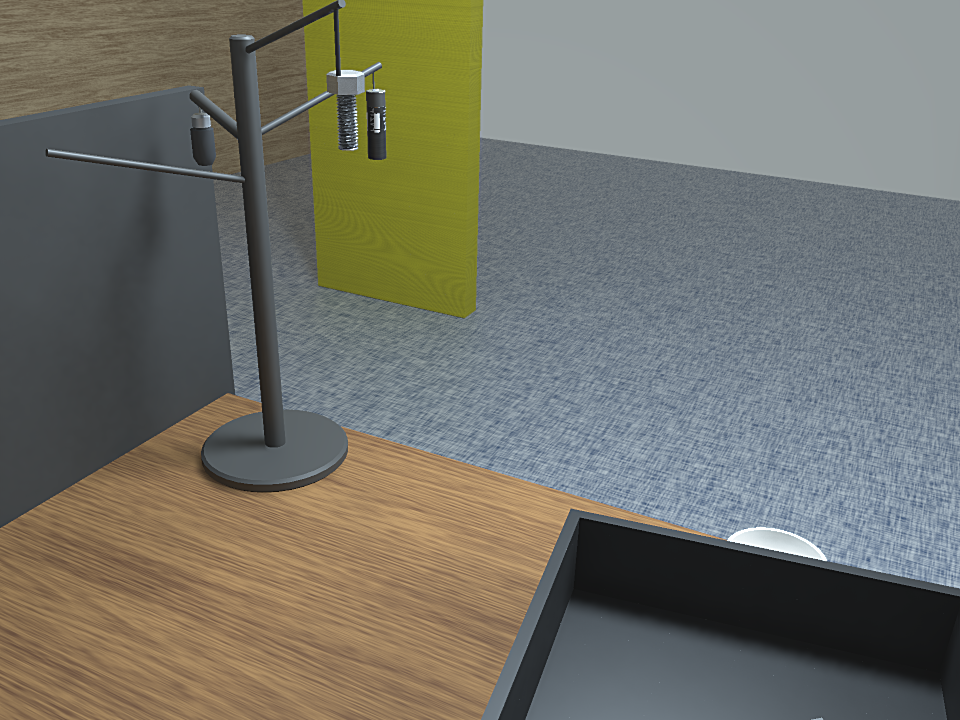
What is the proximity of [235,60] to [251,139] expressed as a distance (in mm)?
67

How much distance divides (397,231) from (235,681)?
2407 mm

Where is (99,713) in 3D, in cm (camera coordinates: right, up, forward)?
(-26.5, -24.6, 63.7)

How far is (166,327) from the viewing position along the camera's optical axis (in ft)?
3.144

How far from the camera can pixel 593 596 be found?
2.483 ft

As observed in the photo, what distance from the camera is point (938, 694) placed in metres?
0.668

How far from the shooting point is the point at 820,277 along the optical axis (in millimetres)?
3436

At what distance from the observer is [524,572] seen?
0.787 meters

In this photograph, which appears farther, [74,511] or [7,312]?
[74,511]

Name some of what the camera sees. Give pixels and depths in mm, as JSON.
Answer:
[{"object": "plug", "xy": [202, 139], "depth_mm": 861}]

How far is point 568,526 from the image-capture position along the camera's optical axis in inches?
28.44

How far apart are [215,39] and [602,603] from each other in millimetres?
4172

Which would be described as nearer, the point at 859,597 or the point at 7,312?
the point at 859,597

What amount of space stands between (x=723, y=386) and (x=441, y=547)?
1.924 m

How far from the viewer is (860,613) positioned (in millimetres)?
689

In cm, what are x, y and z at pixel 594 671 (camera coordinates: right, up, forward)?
(8.5, -23.1, 68.1)

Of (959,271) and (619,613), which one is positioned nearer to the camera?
(619,613)

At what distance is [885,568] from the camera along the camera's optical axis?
1.869 metres
